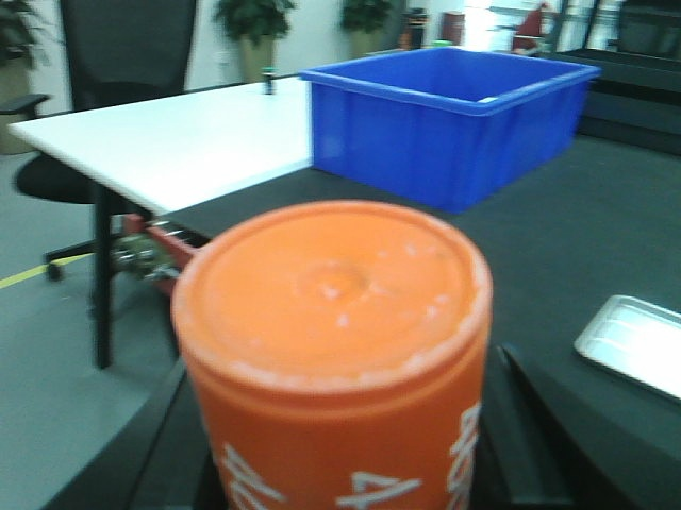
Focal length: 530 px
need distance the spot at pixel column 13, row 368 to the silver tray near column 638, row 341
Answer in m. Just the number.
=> 1.666
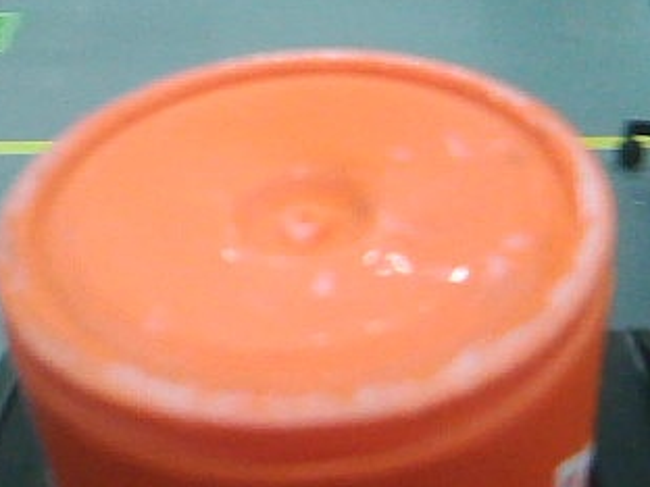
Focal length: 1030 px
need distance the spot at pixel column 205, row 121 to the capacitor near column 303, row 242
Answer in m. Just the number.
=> 0.016
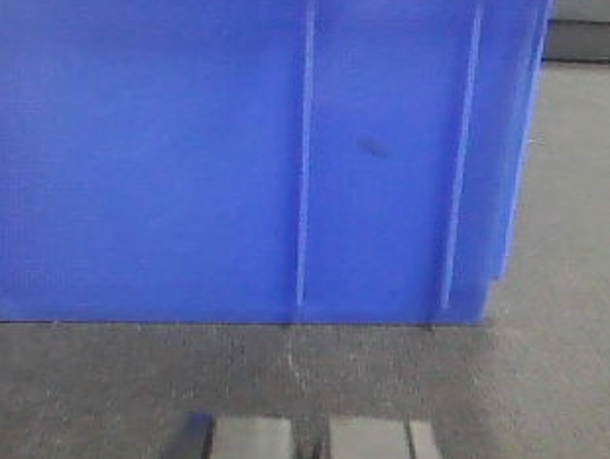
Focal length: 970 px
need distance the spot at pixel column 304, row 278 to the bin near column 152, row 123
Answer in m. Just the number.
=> 0.097
